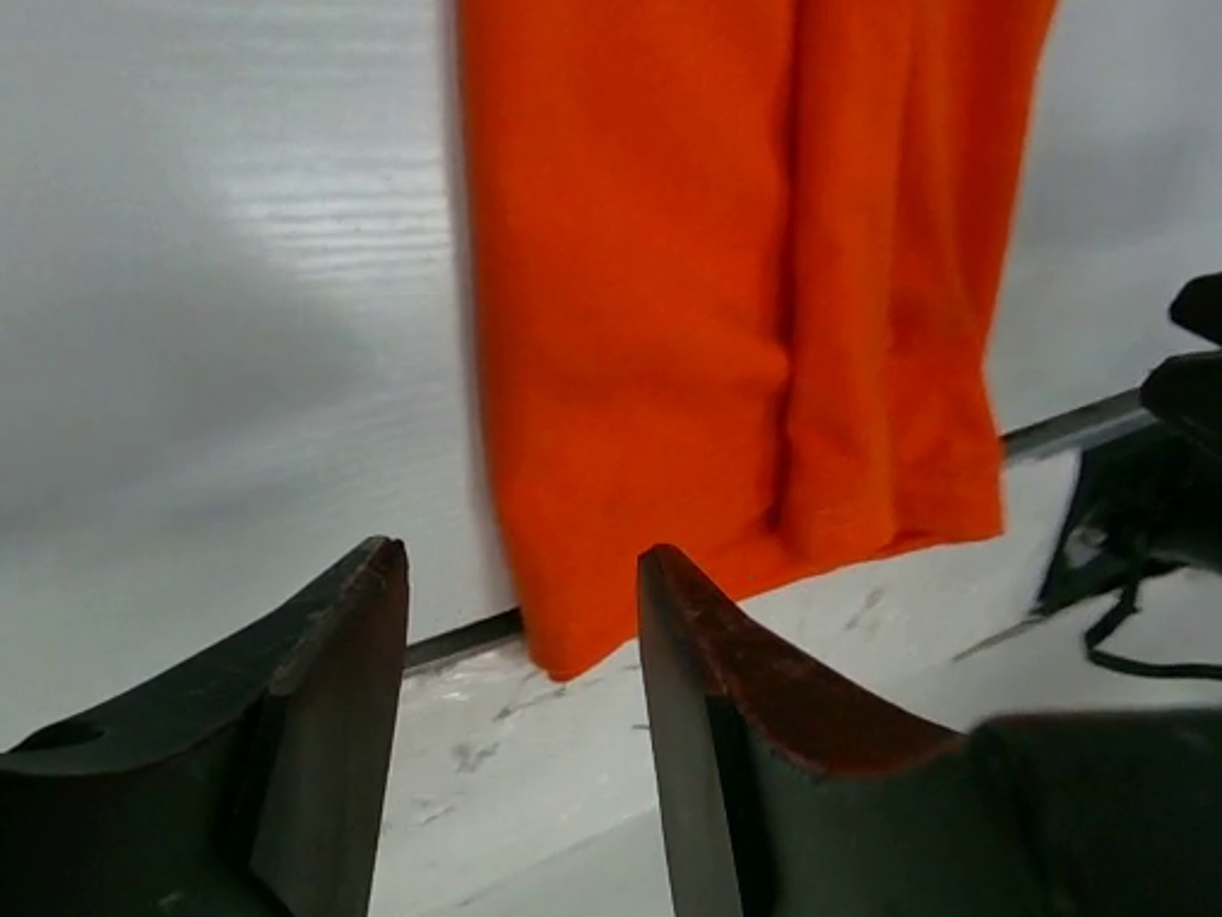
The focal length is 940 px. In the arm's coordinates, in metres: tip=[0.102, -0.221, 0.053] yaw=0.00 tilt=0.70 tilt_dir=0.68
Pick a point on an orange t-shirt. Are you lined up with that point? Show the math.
Orange t-shirt: pixel (751, 83)
Going straight down, the gripper lands at: (392, 442)
Error right in the image ~ 0.084 m
Error up in the image ~ 0.063 m
Image right, in the arm's axes = (cos(yaw), sin(yaw)) = (cos(0.00), sin(0.00)) = (1.000, 0.000)
Image up, in the arm's axes = (-sin(yaw), cos(yaw)) = (0.000, 1.000)
Move = error right * image right + error up * image up = 0.084 * (1.000, 0.000) + 0.063 * (0.000, 1.000) = (0.084, 0.063) m
Target = tip + move = (0.102, -0.221) + (0.084, 0.063) = (0.186, -0.158) m
Length of the move = sqrt(0.084**2 + 0.063**2) = 0.105 m
Lined up (within 0.02 m)? 0.105 >= 0.02, so no
